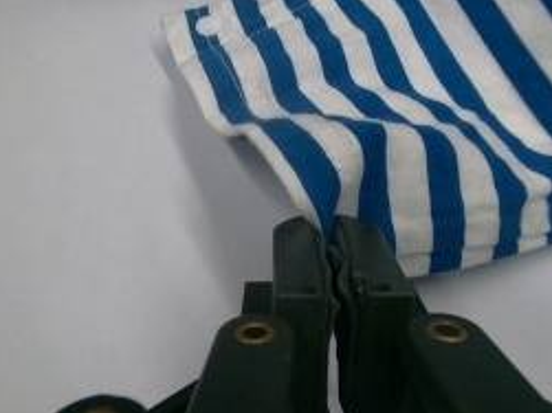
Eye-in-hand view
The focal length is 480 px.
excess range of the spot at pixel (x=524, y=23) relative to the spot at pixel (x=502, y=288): 5.0 cm
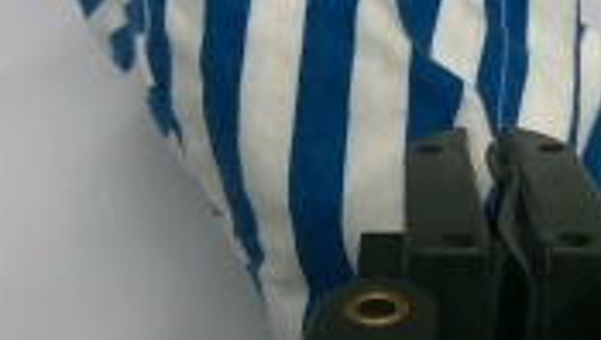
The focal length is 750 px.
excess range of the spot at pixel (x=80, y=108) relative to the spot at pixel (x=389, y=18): 8.0 cm
